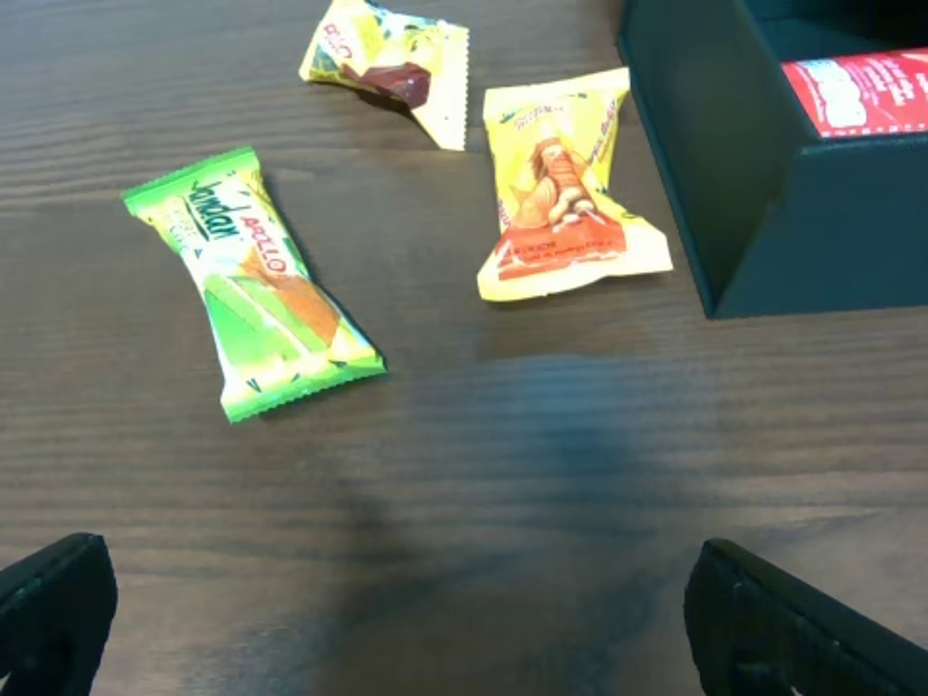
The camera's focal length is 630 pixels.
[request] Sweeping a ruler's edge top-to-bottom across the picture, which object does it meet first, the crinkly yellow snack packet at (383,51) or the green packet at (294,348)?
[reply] The crinkly yellow snack packet.
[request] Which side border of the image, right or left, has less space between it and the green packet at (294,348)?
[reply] Left.
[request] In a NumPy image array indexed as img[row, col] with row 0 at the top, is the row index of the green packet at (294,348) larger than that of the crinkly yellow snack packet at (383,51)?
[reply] Yes.
